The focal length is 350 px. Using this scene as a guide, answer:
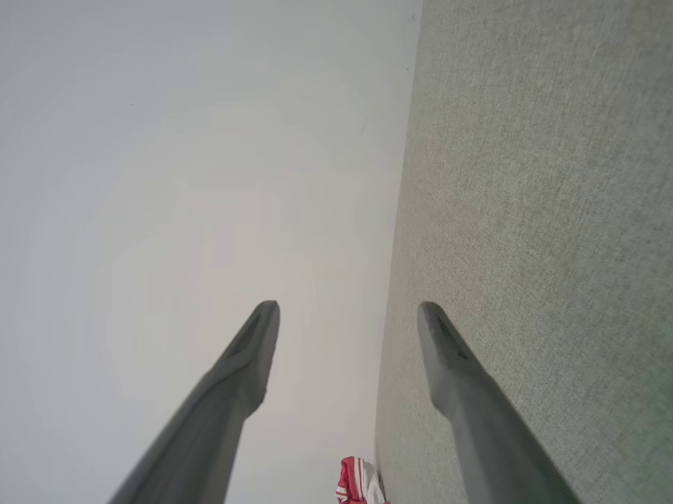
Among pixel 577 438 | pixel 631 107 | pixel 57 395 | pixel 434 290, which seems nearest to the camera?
pixel 631 107

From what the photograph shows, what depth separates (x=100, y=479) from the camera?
790 mm

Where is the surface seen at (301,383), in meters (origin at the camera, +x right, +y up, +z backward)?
(-0.073, -0.275, -0.720)

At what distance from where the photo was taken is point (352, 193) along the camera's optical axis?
592mm

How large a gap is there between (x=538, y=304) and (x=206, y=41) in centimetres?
52.6

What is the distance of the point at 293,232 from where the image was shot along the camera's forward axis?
612 millimetres

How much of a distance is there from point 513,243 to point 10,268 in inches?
30.30

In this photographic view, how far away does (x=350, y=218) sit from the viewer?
61.1cm

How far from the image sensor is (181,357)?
0.690m

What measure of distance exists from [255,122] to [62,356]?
0.584 metres

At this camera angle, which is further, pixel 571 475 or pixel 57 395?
pixel 57 395

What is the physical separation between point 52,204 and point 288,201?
1.230 ft

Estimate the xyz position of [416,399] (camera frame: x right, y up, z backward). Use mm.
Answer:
(78, -144, -335)

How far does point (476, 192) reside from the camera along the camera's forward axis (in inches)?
7.69

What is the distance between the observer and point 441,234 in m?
0.245

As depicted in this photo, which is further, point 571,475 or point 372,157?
point 372,157

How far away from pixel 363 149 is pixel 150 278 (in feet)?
1.424

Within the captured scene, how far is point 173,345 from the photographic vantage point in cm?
67.7

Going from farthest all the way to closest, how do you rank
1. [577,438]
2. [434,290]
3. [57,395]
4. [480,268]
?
[57,395] → [434,290] → [480,268] → [577,438]

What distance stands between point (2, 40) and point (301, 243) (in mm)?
503

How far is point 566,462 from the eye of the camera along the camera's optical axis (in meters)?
0.140

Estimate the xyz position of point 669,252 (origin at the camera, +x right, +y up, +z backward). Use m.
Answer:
(0.097, 0.000, -0.096)

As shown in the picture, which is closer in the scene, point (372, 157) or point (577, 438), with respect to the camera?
point (577, 438)
